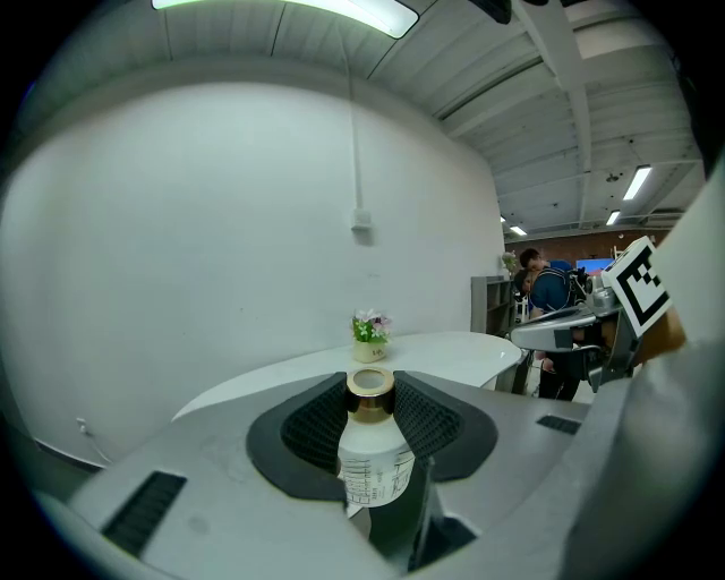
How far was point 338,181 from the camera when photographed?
0.721 meters

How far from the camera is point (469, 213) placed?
4.163 ft

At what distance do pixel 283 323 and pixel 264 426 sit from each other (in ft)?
2.127

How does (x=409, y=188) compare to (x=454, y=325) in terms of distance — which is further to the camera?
(x=454, y=325)

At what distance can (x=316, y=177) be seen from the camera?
0.673 m

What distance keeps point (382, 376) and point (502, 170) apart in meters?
3.363

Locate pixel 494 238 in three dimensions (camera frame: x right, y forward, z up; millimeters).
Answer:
(1376, 1523, 543)

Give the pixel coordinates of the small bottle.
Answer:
[374,453]

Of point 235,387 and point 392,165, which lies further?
point 392,165

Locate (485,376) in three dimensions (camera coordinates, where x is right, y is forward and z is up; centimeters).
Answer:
(34.6, 40.0, -25.1)

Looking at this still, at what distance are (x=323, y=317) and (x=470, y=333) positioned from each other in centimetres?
70.8

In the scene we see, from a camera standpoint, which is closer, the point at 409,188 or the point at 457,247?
the point at 409,188

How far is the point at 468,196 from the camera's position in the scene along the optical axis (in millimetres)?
1276

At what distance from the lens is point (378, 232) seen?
32.65 inches

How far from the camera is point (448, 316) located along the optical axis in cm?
110.0

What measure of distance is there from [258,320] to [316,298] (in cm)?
24.2

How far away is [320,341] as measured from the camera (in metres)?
0.695

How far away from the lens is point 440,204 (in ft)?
3.495
